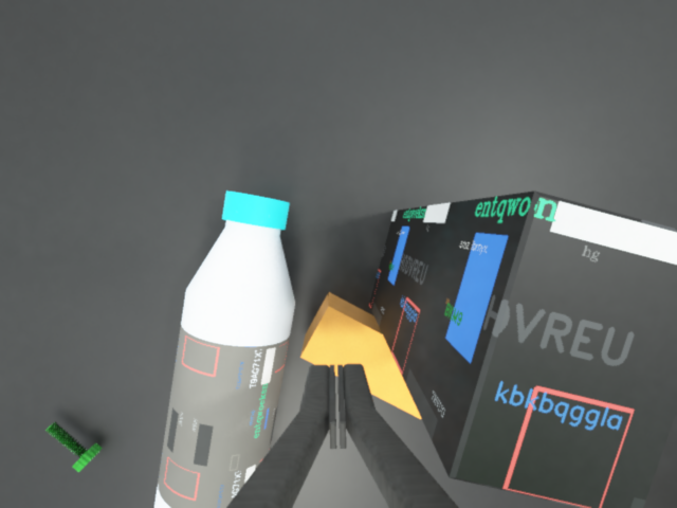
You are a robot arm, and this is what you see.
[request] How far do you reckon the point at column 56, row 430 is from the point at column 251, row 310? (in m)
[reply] 0.147 m
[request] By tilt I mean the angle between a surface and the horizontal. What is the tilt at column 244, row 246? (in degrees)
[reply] 23°
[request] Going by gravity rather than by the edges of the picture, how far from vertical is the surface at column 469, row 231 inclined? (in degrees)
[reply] 0°
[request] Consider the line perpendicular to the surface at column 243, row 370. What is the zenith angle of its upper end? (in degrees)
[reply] 24°
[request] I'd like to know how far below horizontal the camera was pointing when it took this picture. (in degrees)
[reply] 84°
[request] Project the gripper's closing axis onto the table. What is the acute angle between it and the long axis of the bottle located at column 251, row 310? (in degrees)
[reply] 78°
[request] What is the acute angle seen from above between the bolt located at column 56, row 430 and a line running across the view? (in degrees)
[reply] 44°
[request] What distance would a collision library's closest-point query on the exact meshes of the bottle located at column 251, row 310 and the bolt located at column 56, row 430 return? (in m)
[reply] 0.045 m
